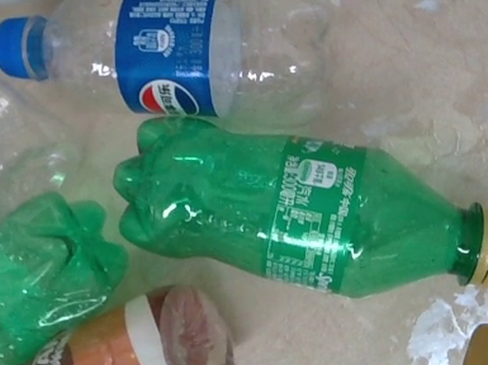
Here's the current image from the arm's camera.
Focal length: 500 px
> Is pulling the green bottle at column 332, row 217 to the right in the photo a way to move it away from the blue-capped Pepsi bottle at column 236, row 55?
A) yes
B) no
A)
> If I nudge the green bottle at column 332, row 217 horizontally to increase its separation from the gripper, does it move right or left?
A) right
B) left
A)
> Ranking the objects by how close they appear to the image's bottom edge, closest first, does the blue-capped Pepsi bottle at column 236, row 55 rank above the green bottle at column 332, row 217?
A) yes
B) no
B)
